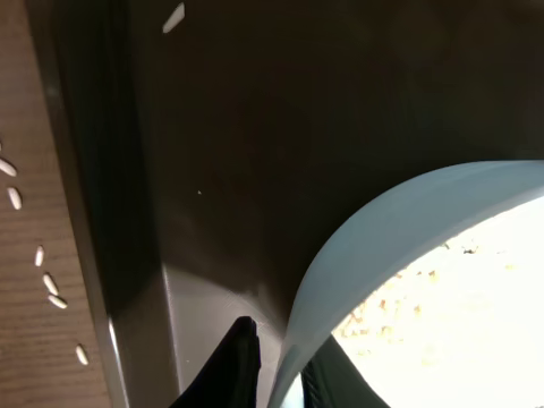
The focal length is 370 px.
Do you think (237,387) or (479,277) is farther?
(479,277)

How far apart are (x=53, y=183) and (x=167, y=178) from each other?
0.029m

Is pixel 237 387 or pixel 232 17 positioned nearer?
pixel 237 387

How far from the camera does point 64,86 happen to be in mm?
86

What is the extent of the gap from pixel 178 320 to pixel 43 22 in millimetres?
83

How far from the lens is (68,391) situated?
119 mm

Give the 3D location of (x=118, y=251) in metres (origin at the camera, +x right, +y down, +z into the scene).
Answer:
(-0.042, 0.013, 0.102)

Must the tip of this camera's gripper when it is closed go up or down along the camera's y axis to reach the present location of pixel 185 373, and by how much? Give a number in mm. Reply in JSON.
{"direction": "down", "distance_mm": 20}

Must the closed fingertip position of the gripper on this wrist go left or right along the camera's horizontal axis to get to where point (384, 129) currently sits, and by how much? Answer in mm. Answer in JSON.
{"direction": "right", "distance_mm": 28}

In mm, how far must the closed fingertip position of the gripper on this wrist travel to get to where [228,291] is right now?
20

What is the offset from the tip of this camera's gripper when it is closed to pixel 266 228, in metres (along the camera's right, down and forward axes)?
(-0.002, -0.027, 0.006)

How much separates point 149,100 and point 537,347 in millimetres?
143

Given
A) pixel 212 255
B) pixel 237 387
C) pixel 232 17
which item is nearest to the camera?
pixel 237 387

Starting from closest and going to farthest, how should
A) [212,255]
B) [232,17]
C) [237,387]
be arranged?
[237,387] < [232,17] < [212,255]

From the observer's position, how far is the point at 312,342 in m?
0.076

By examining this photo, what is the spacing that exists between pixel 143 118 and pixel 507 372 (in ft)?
0.467

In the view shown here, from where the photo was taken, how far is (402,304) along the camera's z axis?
110mm

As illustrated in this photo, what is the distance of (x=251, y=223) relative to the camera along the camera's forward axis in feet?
0.330

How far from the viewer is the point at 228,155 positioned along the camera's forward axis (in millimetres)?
94

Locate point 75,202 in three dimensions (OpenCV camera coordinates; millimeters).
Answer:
(-51, 0, 96)

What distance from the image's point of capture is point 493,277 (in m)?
0.106

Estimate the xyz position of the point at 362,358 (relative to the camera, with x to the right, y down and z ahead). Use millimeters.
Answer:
(29, 49, 117)

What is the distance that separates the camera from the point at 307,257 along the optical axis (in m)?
0.105

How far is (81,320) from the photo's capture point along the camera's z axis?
109 millimetres

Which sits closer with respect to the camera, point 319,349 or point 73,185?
point 319,349

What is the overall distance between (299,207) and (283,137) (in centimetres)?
2.0

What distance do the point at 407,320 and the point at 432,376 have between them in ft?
0.089
